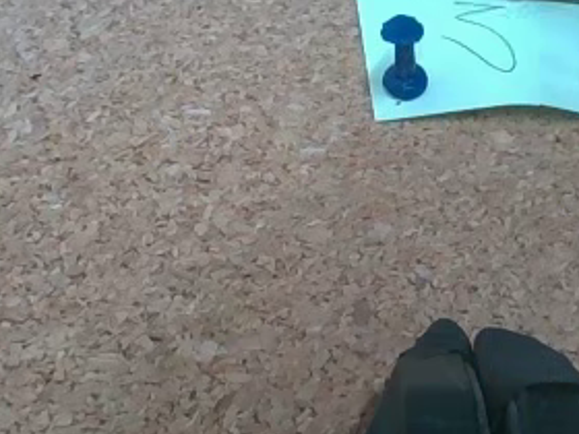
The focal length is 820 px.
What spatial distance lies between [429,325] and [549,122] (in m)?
0.049

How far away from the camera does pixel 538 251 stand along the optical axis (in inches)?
4.58

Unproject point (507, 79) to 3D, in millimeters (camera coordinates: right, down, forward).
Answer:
(38, -24, 142)

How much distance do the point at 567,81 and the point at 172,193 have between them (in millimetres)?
72

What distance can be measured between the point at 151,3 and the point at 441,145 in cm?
5.9

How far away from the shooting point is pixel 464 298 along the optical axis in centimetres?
11.0

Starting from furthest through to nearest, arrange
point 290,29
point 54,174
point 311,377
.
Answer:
point 290,29, point 54,174, point 311,377

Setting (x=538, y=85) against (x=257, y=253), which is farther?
(x=538, y=85)

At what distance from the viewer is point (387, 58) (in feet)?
0.473

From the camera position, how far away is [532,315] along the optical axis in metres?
0.109

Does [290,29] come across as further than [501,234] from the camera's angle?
Yes

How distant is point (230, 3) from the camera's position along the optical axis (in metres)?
0.153

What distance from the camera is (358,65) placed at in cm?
14.3

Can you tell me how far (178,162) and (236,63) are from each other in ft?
0.082

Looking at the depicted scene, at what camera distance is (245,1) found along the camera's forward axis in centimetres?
15.4

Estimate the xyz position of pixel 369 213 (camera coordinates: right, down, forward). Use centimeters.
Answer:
(1.2, 0.0, 12.0)

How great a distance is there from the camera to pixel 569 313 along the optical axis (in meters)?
0.109

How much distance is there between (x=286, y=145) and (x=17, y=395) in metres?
0.054

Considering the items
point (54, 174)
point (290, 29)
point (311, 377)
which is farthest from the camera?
point (290, 29)

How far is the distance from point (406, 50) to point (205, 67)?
34 millimetres

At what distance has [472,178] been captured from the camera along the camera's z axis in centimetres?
12.6

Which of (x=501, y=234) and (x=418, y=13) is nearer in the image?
(x=501, y=234)

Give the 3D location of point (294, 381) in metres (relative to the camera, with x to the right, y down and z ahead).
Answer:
(0.001, 0.021, 0.101)
